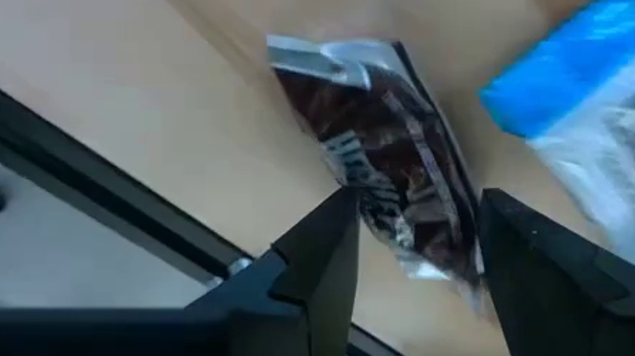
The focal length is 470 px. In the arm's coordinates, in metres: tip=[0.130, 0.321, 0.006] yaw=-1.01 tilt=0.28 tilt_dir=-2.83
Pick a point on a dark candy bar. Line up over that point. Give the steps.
Dark candy bar: at (396, 173)
Going straight down, the gripper lands at: (431, 214)
Offset right in the image ≈ -0.008 m
Offset up in the image ≈ 0.013 m
Image right, in the arm's axes = (cos(yaw), sin(yaw)) = (cos(-1.01), sin(-1.01)) = (0.532, -0.847)
Image up, in the arm's axes = (-sin(yaw), cos(yaw)) = (0.847, 0.532)
Move = offset right × image right + offset up × image up = -0.008 × (0.532, -0.847) + 0.013 × (0.847, 0.532) = (0.007, 0.014) m
New position = tip + move = (0.130, 0.321) + (0.007, 0.014) = (0.137, 0.335) m
Distance to move = √(0.007² + 0.014²) = 0.016 m
Lined up already (within 0.02 m)? 0.016 < 0.02, so yes
